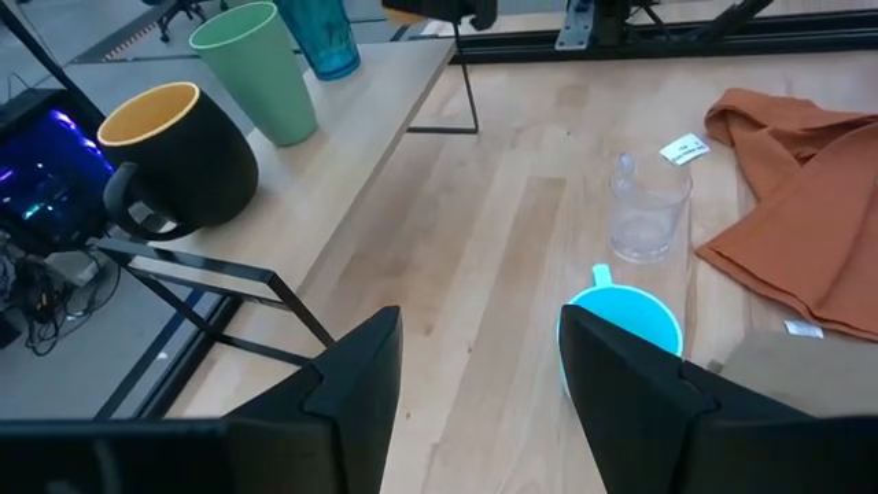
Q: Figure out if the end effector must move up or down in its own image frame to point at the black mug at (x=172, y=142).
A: Up from the camera's view.
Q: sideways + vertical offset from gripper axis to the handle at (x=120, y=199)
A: To center the handle at (x=120, y=199) on the tool axis, the gripper moves 25.7cm to the left and 2.2cm down.
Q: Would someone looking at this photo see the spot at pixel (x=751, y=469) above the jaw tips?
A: No.
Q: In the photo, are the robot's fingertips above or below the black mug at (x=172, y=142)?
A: The robot's fingertips appear below the black mug at (x=172, y=142) in the photo.
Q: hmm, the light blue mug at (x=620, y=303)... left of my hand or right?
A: Right, that's it.
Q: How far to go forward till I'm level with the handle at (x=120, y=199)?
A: Estimated 23.2cm.
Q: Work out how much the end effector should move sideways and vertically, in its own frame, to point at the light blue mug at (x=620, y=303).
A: It's 13.1cm to the right and 10.3cm down in the gripper's frame.
